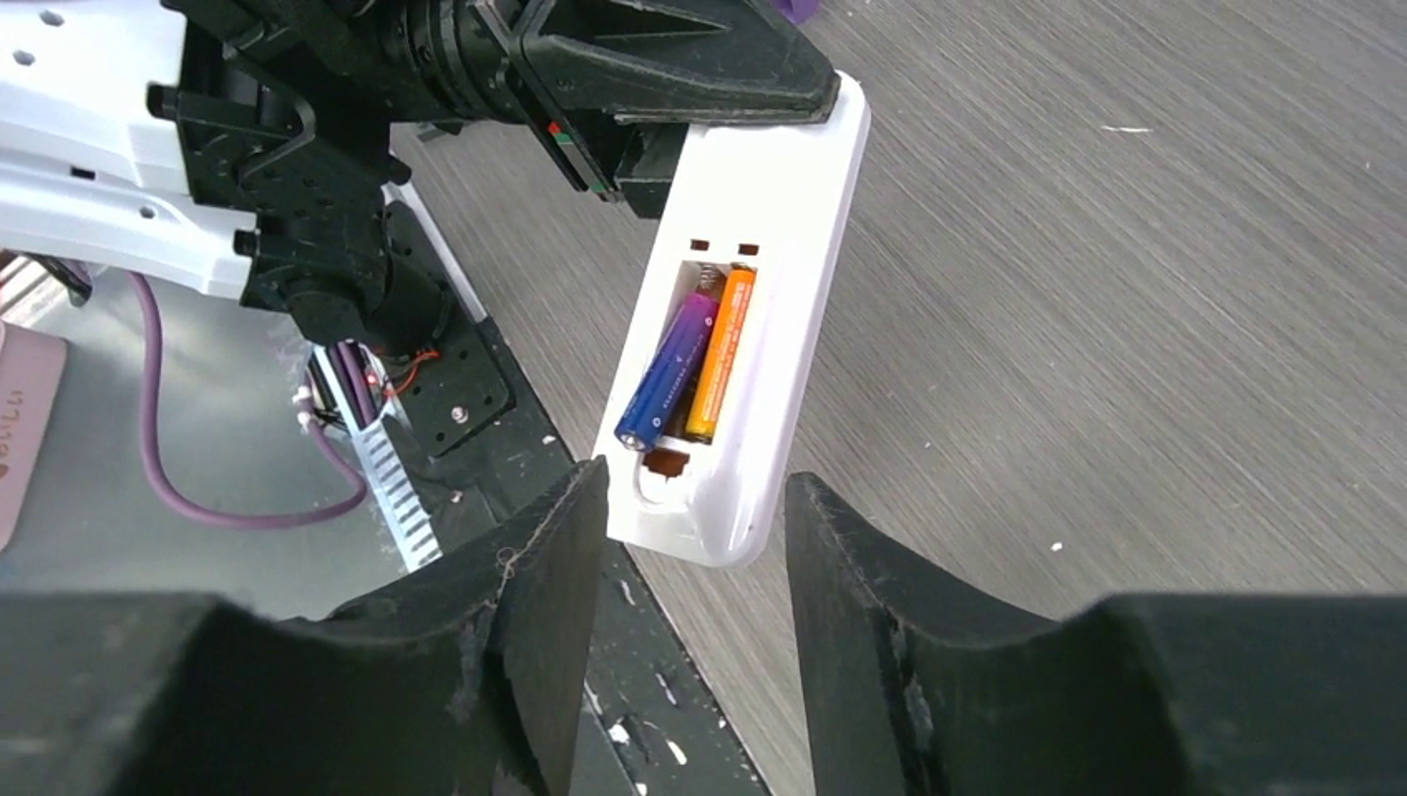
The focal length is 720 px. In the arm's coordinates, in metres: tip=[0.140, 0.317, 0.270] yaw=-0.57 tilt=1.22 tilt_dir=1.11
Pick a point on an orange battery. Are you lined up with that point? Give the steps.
Orange battery: pixel (701, 427)
Going straight down, the gripper lands at: (718, 499)
Offset right in the picture ≈ -0.004 m
Offset up in the picture ≈ 0.018 m
Picture right, in the arm's axes = (cos(yaw), sin(yaw)) = (cos(-0.57), sin(-0.57)) = (0.842, -0.540)
Picture up, in the arm's axes = (-sin(yaw), cos(yaw)) = (0.540, 0.842)
Move = offset right × picture right + offset up × picture up = -0.004 × (0.842, -0.540) + 0.018 × (0.540, 0.842) = (0.006, 0.017) m
New position = tip + move = (0.140, 0.317) + (0.006, 0.017) = (0.146, 0.334) m
Distance to move = √(0.006² + 0.017²) = 0.018 m
Lined up (within 0.02 m)? 0.018 < 0.02, so yes
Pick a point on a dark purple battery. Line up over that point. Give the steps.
Dark purple battery: pixel (676, 364)
Going straight down, the gripper lands at: (718, 499)
Offset right in the picture ≈ -0.010 m
Offset up in the picture ≈ 0.033 m
Picture right, in the arm's axes = (cos(yaw), sin(yaw)) = (cos(-0.57), sin(-0.57)) = (0.842, -0.540)
Picture up, in the arm's axes = (-sin(yaw), cos(yaw)) = (0.540, 0.842)
Move = offset right × picture right + offset up × picture up = -0.010 × (0.842, -0.540) + 0.033 × (0.540, 0.842) = (0.009, 0.033) m
New position = tip + move = (0.140, 0.317) + (0.009, 0.033) = (0.149, 0.350) m
Distance to move = √(0.009² + 0.033²) = 0.034 m
Lined up before the move (within 0.02 m)? 0.034 ≥ 0.02, so no
